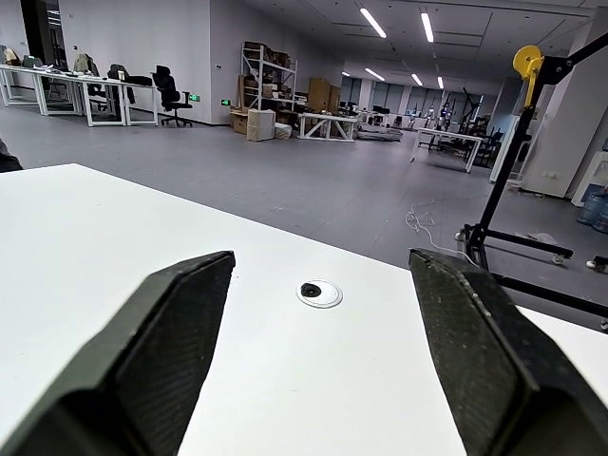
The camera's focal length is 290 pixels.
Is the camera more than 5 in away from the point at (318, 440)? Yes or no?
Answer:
Yes.
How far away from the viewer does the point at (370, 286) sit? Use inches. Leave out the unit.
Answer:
15
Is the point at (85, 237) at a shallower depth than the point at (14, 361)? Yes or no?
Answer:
No.
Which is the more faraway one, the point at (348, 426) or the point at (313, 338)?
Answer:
point at (313, 338)
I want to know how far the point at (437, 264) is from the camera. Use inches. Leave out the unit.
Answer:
3
